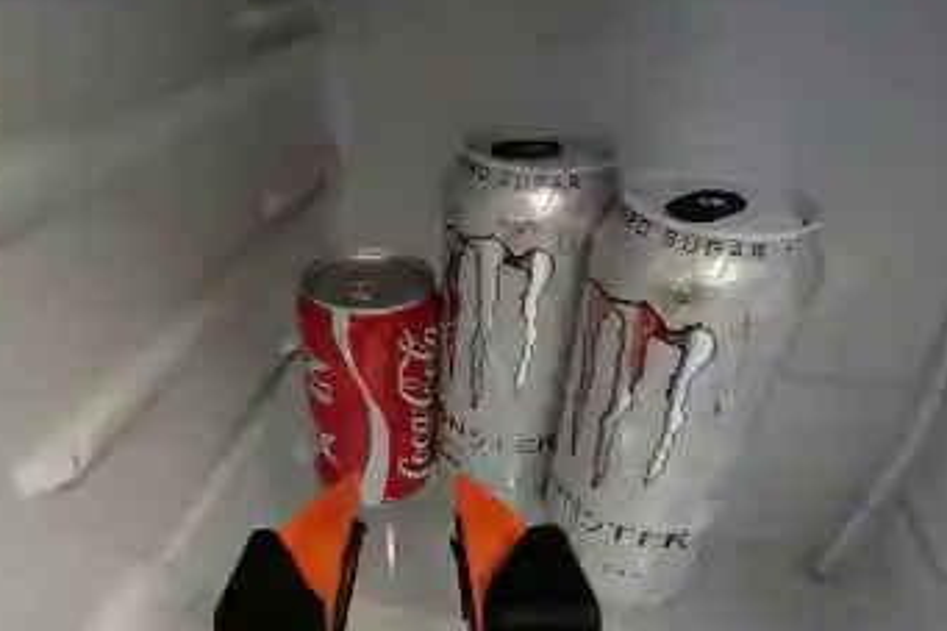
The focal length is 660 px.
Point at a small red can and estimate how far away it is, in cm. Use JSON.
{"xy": [373, 376], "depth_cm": 25.7}
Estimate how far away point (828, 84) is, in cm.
32.1
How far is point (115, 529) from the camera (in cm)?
25.2
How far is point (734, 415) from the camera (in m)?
0.205
